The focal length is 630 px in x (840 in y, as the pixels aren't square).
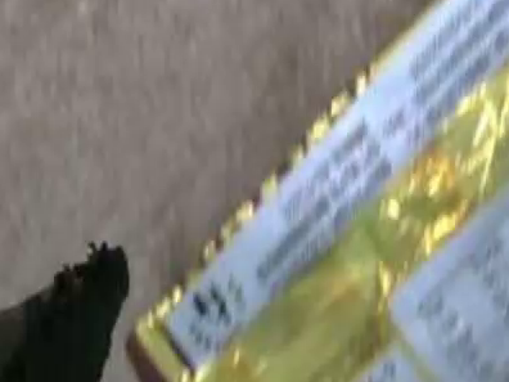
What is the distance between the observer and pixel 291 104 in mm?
156

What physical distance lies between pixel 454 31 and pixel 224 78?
0.190 feet

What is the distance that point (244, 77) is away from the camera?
0.159m

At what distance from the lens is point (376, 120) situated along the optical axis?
0.133 m

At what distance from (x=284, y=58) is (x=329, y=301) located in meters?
0.047

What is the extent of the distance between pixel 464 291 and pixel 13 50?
123 mm

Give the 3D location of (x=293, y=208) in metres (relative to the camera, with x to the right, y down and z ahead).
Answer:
(0.009, 0.003, 0.138)

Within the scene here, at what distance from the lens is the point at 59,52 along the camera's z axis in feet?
0.561

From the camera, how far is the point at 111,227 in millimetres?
167

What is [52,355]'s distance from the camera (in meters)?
0.096

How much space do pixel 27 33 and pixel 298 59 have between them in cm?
7.1

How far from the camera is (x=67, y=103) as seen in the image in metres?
0.170

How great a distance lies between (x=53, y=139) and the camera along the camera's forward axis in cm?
17.1

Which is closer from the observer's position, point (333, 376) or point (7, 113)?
point (333, 376)

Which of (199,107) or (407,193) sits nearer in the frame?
(407,193)

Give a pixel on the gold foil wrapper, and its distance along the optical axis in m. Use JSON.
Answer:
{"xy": [485, 232], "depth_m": 0.128}

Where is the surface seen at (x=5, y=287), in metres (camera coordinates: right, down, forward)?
(-0.065, 0.020, 0.174)
